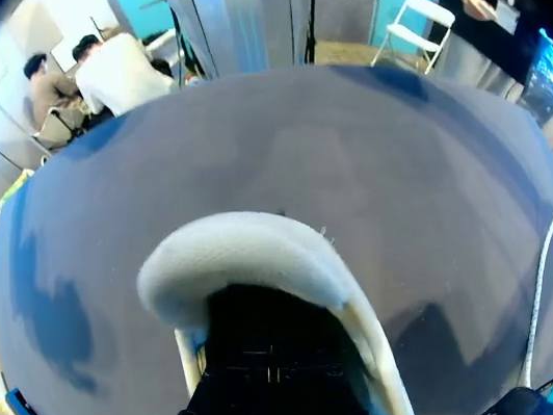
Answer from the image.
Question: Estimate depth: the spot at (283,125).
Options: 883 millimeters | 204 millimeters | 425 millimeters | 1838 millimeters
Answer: 204 millimeters

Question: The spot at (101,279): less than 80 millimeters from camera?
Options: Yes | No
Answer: No

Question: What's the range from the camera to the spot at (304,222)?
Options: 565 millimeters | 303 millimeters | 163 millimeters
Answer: 163 millimeters

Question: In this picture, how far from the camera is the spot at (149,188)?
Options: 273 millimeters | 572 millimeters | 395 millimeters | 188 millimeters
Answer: 188 millimeters

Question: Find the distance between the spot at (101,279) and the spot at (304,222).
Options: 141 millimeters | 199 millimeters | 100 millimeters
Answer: 199 millimeters

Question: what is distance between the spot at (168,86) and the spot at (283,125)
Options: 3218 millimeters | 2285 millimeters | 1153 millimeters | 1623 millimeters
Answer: 1153 millimeters

